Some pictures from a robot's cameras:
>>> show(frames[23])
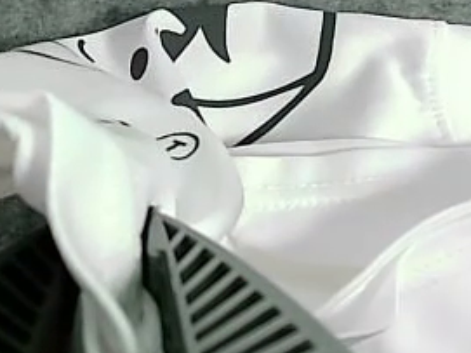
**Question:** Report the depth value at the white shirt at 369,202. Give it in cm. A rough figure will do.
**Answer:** Roughly 25cm.

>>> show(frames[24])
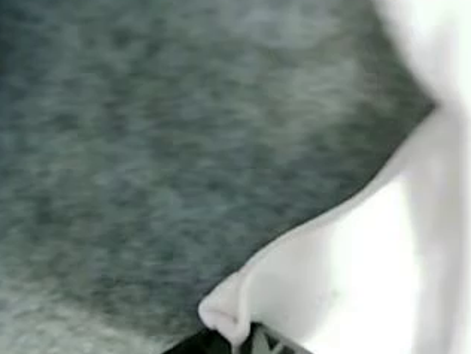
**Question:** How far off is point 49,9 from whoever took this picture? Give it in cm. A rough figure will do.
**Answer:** It's roughly 10cm from the lens.

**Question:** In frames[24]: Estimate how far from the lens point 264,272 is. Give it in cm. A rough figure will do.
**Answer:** I'd say 11cm.

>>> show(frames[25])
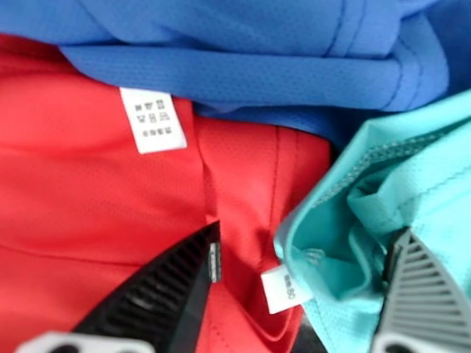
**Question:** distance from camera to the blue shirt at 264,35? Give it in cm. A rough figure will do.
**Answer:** Looks like 9cm.

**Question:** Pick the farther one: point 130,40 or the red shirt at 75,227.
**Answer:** Farther: the red shirt at 75,227

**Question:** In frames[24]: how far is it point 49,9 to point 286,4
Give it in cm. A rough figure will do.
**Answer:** approx 3cm

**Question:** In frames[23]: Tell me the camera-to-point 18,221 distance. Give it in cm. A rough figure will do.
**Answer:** 26cm, roughly.

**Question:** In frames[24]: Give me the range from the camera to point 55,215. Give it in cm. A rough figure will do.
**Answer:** It's about 11cm away.

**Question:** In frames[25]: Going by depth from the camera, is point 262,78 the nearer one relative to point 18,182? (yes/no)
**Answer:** yes

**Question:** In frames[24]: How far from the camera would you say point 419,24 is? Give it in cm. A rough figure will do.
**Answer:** Point 419,24 sits about 10cm away.

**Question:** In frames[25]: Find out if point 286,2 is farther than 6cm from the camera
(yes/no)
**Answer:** yes

